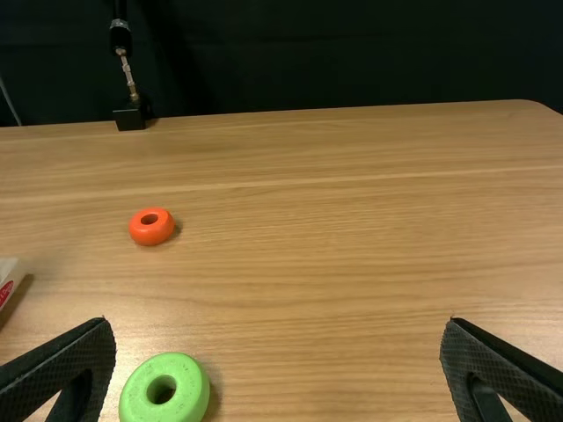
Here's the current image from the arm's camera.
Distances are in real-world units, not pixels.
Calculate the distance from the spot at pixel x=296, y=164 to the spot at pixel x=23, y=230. Looks like 0.322 m.
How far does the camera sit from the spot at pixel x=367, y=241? Estimated at 0.328 m.
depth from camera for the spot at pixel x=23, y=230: The spot at pixel x=23, y=230 sits about 0.366 m away.
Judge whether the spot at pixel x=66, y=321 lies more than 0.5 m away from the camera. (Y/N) N
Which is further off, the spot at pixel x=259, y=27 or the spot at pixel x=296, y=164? The farther one is the spot at pixel x=259, y=27.
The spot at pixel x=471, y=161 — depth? Somewhere near 0.436 m.
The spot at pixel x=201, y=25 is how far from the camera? The camera is 0.624 m from the spot at pixel x=201, y=25.
